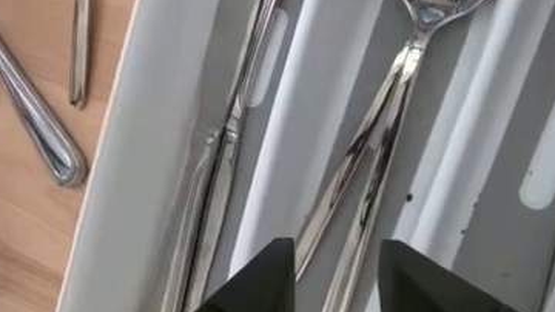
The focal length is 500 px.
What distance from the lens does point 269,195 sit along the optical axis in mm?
188

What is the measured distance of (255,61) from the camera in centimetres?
21.6

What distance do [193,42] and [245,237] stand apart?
0.270 feet

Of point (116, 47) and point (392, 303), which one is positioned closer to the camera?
point (392, 303)

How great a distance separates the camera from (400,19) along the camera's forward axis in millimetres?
196

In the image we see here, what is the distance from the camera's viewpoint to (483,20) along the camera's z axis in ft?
0.604

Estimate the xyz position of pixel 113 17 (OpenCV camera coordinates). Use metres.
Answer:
(-0.081, -0.068, 0.252)

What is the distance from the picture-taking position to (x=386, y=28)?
198mm

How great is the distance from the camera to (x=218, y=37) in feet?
0.711

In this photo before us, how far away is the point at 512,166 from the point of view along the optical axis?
0.182m

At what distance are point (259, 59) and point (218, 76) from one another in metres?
0.020

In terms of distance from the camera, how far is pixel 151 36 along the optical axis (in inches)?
7.52

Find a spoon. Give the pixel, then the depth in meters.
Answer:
(421,51), 0.192 meters

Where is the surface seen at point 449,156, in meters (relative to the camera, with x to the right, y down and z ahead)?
(0.066, 0.000, 0.189)

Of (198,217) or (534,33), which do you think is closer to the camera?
(534,33)

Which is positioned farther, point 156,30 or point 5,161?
point 5,161

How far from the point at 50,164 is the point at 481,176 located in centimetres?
21.2

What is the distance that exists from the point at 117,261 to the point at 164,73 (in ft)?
0.269
